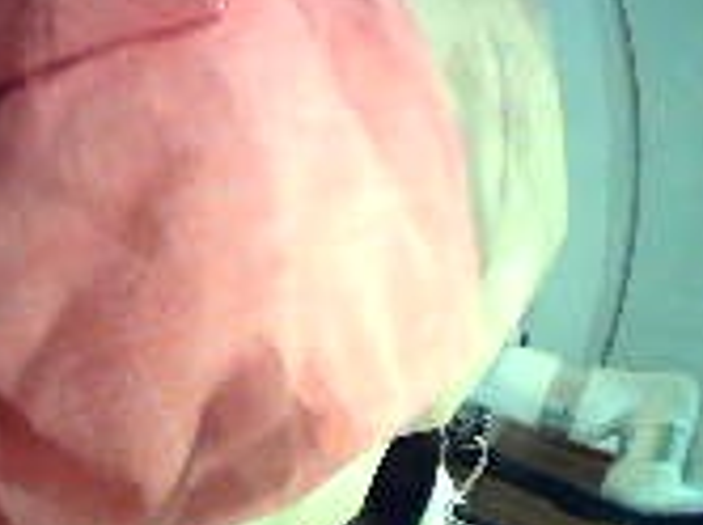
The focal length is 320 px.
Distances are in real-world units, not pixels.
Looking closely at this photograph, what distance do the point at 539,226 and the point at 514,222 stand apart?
12.0 cm

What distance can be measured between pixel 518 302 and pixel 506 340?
0.172 ft

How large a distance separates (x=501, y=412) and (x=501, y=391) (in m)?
0.03

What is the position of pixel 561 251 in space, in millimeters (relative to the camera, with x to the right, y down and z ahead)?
(752, -3, 1066)

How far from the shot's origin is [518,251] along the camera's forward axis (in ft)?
1.24

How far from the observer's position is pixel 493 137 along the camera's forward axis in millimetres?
277

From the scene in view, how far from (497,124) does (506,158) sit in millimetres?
39

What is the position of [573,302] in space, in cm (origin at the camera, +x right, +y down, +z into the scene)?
(84.7, 19.2, 112.6)

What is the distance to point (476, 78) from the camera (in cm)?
24.1

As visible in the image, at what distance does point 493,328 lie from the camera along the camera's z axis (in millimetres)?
362

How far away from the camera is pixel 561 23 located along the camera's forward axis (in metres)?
0.66

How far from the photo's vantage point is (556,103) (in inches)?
18.30

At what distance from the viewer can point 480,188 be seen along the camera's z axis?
27.0 cm

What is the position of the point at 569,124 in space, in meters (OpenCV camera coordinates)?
(0.685, -0.373, 0.825)

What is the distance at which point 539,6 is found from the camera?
0.39m

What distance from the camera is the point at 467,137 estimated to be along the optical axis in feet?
0.79
